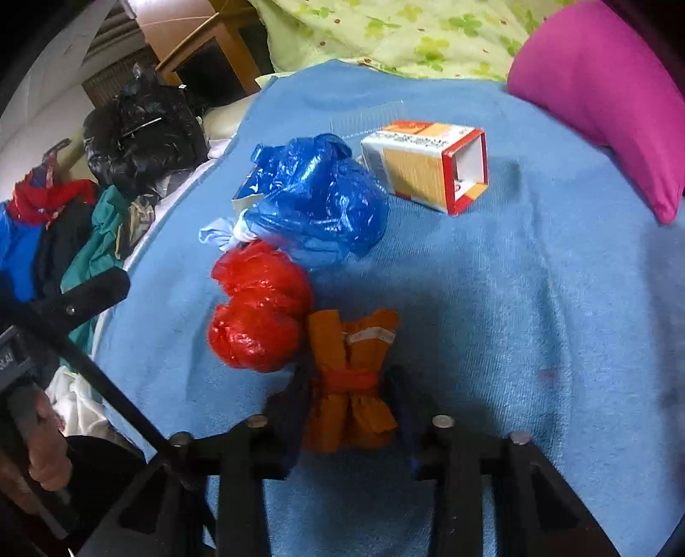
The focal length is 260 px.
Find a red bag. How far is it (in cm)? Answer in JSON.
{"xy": [257, 333], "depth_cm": 11.7}
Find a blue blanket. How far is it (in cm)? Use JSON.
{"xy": [540, 306], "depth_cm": 11.2}
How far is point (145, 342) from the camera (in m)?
0.215
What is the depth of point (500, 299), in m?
0.123
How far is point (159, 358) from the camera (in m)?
0.193
